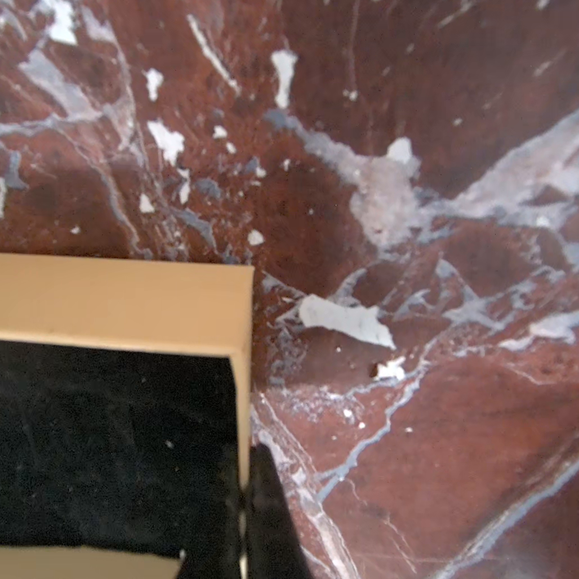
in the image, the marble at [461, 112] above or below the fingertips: Above
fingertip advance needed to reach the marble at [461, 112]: 0.019 m
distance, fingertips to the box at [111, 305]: 0.050 m
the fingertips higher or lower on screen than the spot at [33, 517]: Higher
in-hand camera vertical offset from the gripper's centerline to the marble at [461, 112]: Up by 0.075 m
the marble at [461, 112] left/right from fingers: Right by 0.045 m
